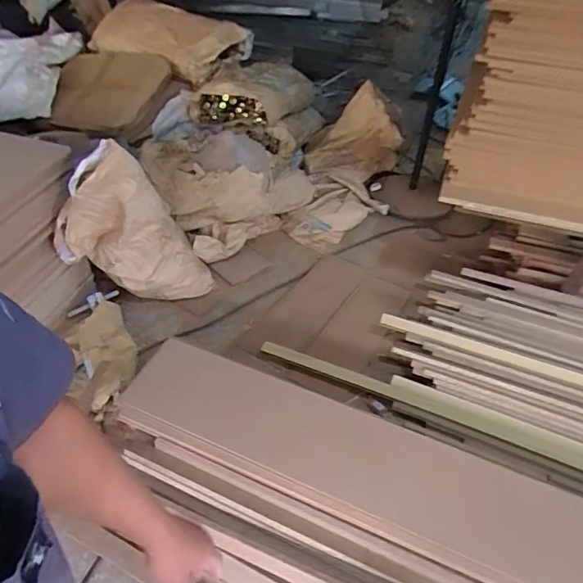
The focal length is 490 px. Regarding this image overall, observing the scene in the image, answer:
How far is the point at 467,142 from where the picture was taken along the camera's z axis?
4.735 ft

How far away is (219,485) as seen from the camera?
1266mm

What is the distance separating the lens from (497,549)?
109.2 centimetres

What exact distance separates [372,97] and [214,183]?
0.81 meters

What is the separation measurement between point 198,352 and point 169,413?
19.7 cm

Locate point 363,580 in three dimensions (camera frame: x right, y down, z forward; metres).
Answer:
(0.160, 0.647, 1.103)

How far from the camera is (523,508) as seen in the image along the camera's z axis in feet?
3.64

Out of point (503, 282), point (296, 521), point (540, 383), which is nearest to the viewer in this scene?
point (296, 521)

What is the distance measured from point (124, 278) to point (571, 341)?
4.837 feet

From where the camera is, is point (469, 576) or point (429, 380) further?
point (429, 380)

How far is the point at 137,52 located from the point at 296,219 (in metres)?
0.97

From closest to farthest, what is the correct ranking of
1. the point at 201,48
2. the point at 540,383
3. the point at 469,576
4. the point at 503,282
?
the point at 469,576
the point at 540,383
the point at 503,282
the point at 201,48

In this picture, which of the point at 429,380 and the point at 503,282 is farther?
the point at 503,282

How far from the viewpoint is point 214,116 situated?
210.4 centimetres

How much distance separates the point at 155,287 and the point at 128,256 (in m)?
0.16

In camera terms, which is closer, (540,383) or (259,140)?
(540,383)

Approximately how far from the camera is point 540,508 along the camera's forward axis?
110.1 centimetres

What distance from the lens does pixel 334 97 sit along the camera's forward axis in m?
2.52

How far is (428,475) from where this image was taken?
3.882 feet

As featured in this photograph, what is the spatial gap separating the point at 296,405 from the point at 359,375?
0.970ft

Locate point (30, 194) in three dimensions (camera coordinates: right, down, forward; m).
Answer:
(-0.773, -0.287, 1.462)

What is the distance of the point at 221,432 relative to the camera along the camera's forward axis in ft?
4.22

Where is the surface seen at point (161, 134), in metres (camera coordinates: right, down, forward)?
(-0.526, -0.635, 1.999)
